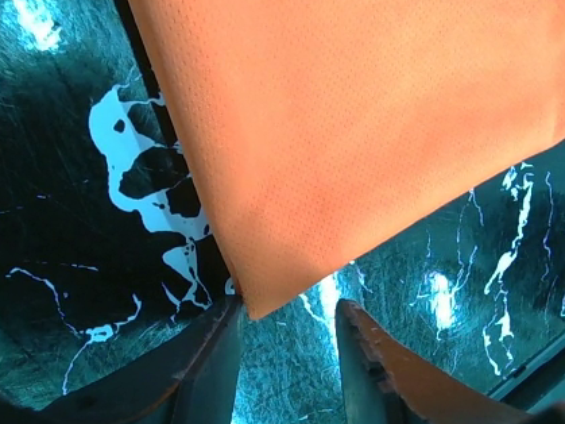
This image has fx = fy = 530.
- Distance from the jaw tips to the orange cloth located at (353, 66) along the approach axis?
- 37 millimeters
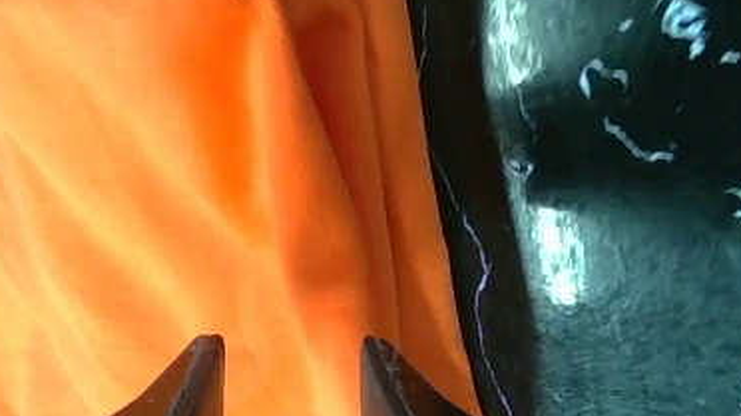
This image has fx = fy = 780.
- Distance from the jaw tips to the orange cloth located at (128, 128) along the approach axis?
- 51 millimeters
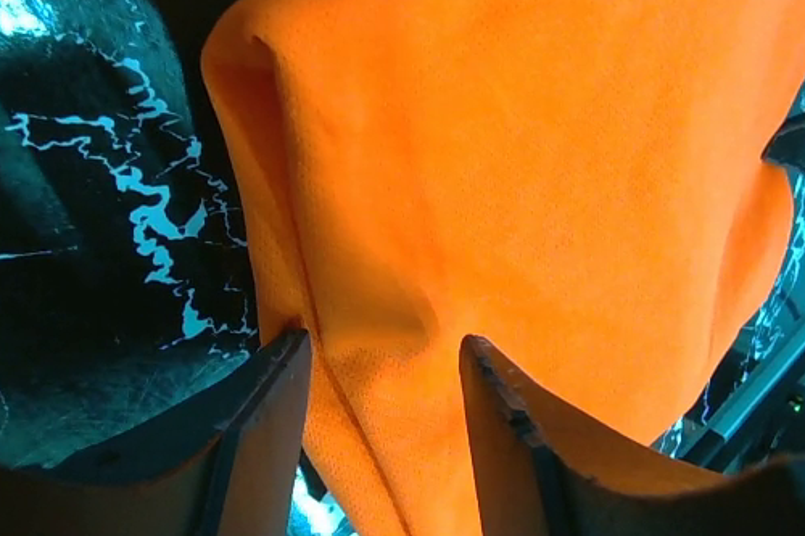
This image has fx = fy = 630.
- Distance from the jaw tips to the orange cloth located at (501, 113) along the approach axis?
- 41 millimeters
